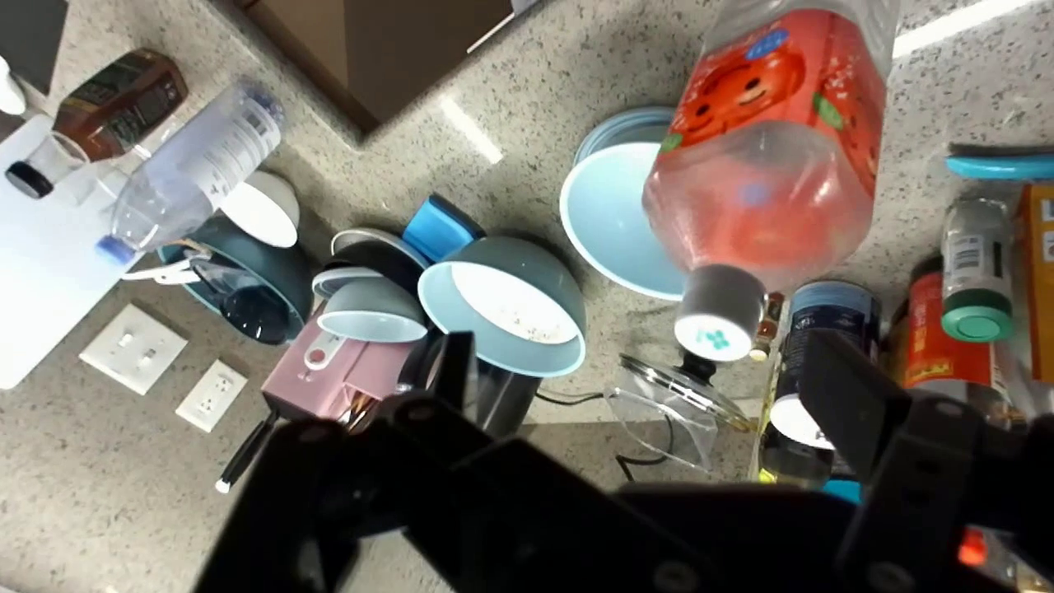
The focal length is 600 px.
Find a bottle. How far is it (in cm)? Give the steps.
Pixel: (762, 156)
Edge pixels: (654, 159), (875, 188)
Span in pixels = sqrt((875 - 654)**2 + (188 - 159)**2) = 223 px
Physical span ~ 9.1 cm
Depth = focal length * physical span / span in pixels = 600 * 9.1 / 223 = 24.5 cm
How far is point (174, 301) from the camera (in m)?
1.097
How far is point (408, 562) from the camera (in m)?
1.139
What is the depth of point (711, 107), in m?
0.271
